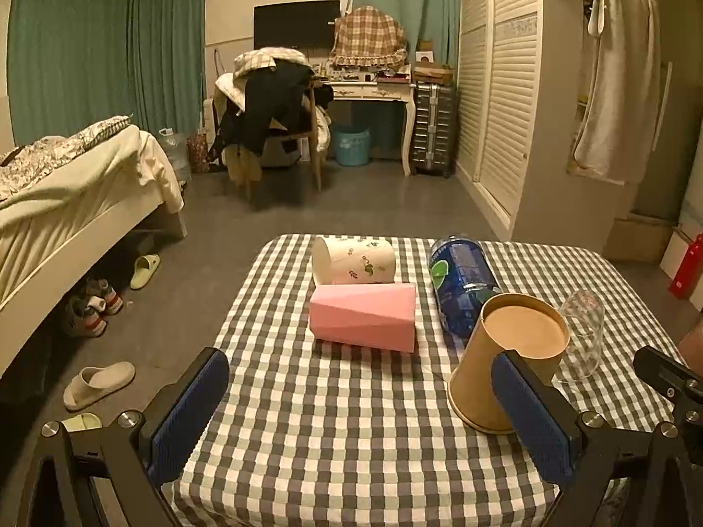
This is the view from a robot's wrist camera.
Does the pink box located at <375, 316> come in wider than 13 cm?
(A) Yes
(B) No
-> (B) No
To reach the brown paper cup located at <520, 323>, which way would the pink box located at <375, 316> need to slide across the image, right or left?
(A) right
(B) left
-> (A) right
